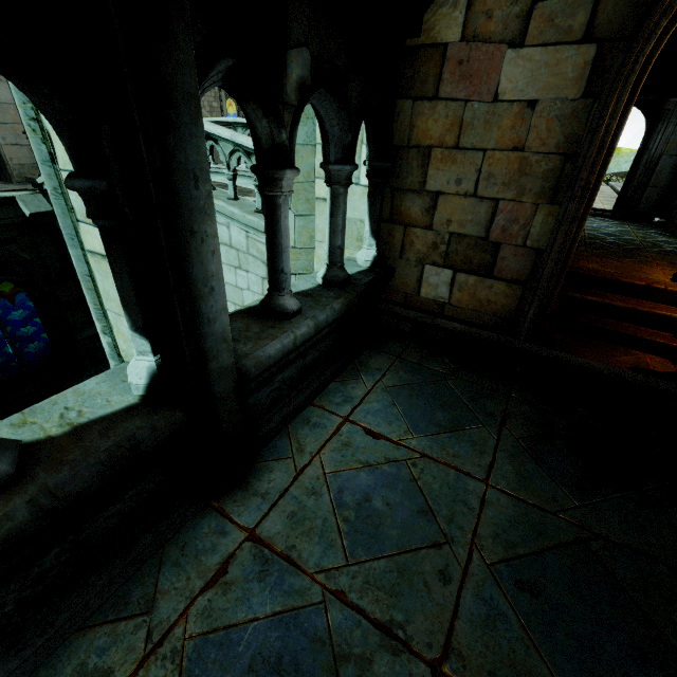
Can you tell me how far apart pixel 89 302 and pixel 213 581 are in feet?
6.45

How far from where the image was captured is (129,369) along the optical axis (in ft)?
7.25

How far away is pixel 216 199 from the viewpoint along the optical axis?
6.26 metres

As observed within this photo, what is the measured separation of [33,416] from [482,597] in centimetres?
293

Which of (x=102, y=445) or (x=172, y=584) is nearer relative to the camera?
(x=102, y=445)

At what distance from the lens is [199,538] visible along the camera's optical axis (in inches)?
92.6

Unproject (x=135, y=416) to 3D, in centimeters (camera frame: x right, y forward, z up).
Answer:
(-120, 201, -46)

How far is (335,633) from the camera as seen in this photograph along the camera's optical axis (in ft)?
6.37

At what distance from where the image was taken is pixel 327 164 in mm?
3268

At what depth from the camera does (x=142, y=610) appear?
199cm

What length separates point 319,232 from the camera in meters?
5.18

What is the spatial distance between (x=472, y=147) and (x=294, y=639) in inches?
179

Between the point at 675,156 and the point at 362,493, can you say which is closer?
the point at 362,493

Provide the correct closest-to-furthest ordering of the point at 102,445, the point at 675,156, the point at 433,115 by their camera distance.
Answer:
1. the point at 102,445
2. the point at 433,115
3. the point at 675,156

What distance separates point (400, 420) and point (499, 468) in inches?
38.1

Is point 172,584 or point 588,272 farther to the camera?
point 588,272

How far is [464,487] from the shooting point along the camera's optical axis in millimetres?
2807

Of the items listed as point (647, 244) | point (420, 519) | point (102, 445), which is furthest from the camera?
point (647, 244)

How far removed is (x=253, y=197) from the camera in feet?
25.9

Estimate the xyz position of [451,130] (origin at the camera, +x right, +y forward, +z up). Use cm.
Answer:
(125, 375, 231)

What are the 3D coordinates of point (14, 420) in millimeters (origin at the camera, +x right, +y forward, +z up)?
(-1855, 1937, -469)

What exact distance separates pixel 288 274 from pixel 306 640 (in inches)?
101

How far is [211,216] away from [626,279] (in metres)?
5.10
